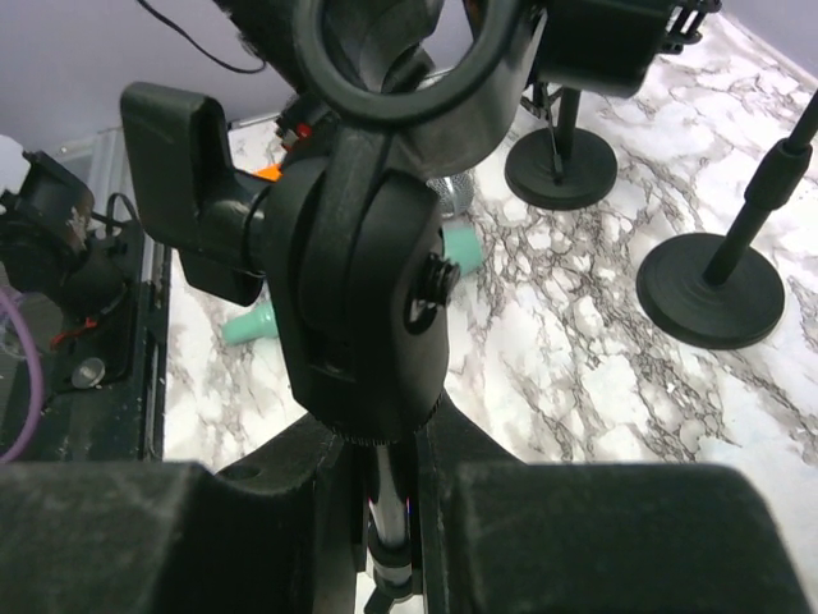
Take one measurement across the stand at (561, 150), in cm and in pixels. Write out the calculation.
Real size ≈ 9.8 cm
Endpoints: (524, 137), (616, 169)
Size in pixels = √((616 - 524)² + (169 - 137)²) = 97 px
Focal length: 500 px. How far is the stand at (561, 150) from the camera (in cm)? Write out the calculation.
Depth = focal length × real size / size in pixels = 500 × 9.8 / 97 = 50.5 cm
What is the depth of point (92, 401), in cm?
43.8
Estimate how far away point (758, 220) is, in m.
0.334
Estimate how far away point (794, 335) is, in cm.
38.7
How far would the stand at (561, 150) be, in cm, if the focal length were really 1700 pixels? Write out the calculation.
Depth = focal length × real size / size in pixels = 1700 × 9.8 / 97 = 171.8 cm
